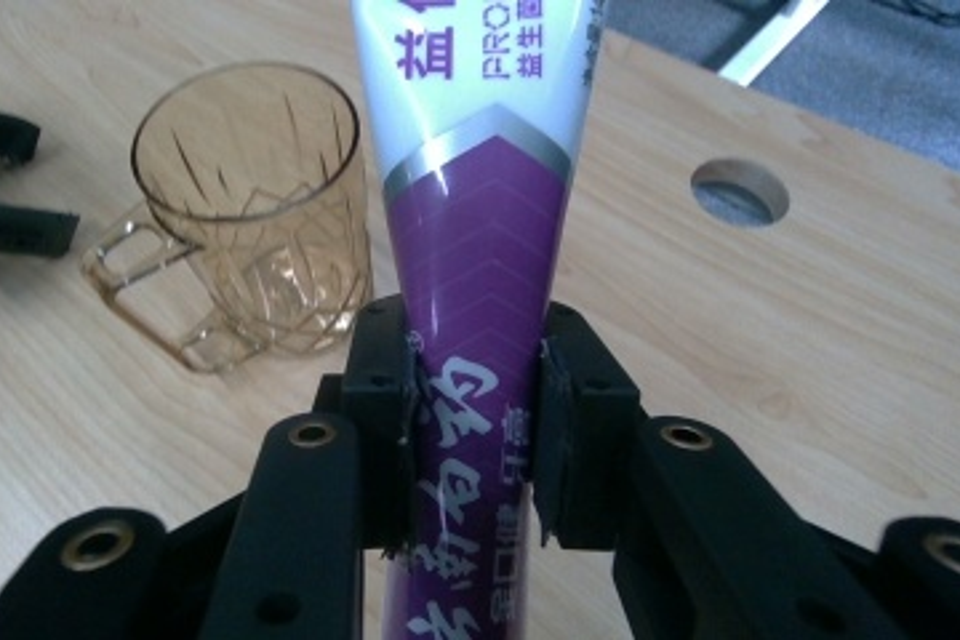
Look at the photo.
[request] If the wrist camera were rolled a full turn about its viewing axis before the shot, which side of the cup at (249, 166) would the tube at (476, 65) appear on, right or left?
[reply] Right
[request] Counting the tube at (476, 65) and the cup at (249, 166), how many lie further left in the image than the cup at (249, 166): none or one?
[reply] None
